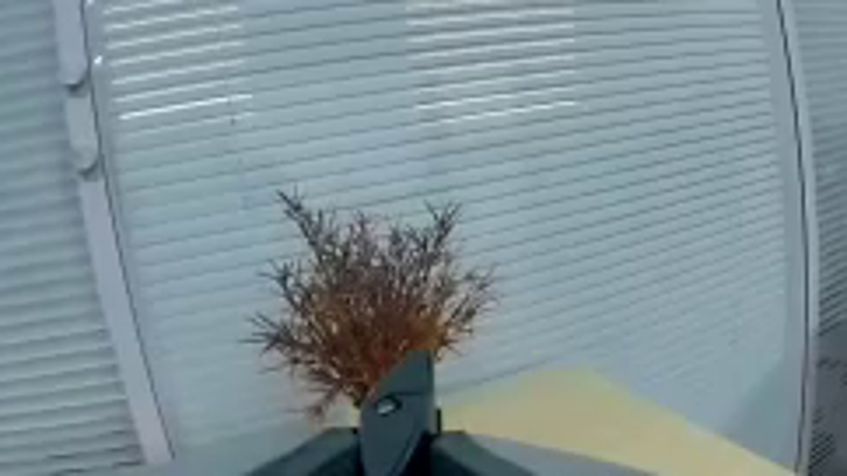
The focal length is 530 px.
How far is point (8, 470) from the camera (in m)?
0.531
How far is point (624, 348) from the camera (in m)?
0.746
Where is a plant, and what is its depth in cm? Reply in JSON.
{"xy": [379, 292], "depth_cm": 47.2}
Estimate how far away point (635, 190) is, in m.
0.742
